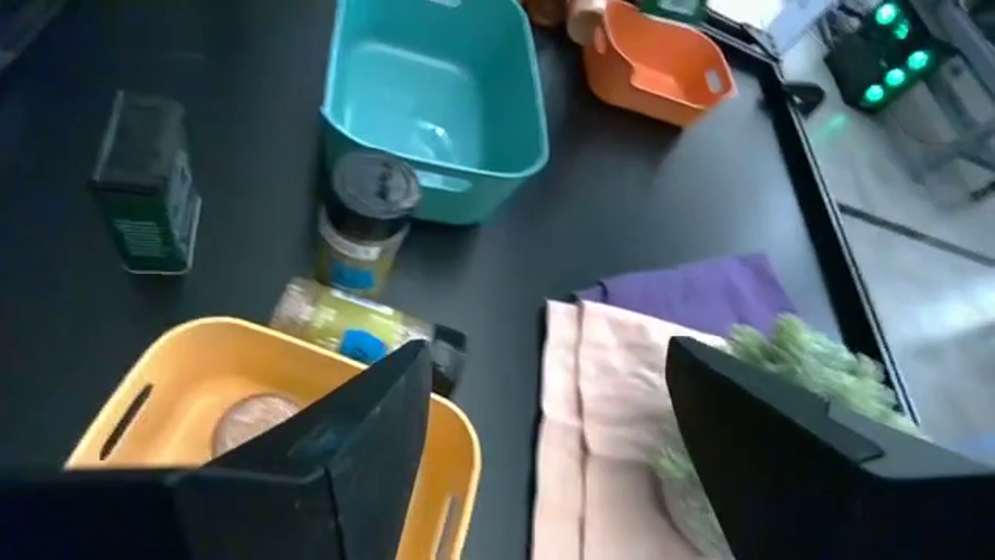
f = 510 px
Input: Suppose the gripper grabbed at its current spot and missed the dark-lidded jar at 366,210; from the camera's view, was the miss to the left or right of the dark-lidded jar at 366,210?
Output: right
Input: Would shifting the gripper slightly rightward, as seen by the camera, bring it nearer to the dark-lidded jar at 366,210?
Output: no
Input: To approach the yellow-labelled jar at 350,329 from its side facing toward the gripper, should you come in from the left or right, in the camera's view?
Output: right
